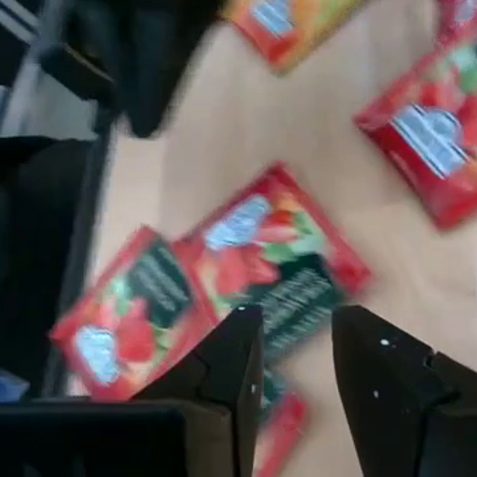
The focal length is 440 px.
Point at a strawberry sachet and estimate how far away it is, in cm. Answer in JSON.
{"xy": [139, 319], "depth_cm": 20.7}
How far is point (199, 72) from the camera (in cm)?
26.9
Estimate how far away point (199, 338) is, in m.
0.19
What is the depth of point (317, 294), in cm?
17.0
